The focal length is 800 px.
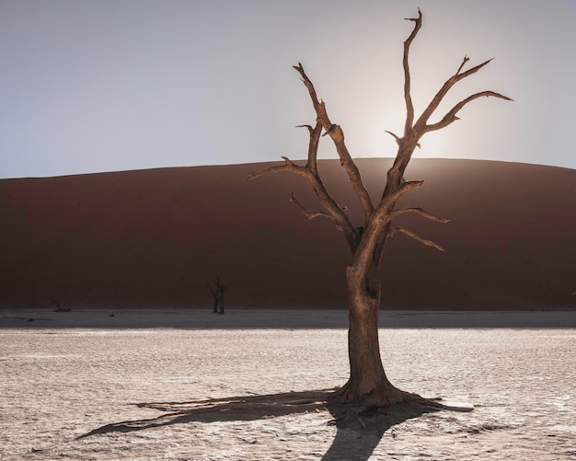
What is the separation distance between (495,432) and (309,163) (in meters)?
3.55

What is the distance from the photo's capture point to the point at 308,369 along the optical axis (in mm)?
12297

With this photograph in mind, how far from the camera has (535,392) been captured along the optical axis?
9453 mm

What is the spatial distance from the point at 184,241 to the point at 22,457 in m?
49.9

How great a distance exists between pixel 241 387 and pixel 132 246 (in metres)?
47.4

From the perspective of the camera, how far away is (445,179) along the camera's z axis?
64.4m

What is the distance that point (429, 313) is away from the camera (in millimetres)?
39969

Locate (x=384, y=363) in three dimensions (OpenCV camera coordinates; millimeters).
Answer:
(1593, 2196, 13281)

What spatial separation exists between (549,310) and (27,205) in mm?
42825

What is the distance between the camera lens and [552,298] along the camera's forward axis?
46.2 meters

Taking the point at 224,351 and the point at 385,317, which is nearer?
the point at 224,351

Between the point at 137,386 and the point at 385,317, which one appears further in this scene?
the point at 385,317

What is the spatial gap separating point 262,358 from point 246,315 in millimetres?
22699

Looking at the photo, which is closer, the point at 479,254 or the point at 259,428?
the point at 259,428

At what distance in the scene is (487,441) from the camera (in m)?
6.57

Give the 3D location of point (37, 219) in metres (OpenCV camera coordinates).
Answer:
(-19.88, -0.88, 63.53)

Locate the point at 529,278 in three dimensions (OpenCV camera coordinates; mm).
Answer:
(14550, 2882, 48281)

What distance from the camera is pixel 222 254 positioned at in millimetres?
53344

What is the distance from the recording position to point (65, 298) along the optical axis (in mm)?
50844

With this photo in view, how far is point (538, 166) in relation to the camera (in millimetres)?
68562

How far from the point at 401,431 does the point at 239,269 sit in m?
44.3

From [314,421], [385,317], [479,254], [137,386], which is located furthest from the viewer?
[479,254]

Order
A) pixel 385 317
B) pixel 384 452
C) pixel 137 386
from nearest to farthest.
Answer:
1. pixel 384 452
2. pixel 137 386
3. pixel 385 317
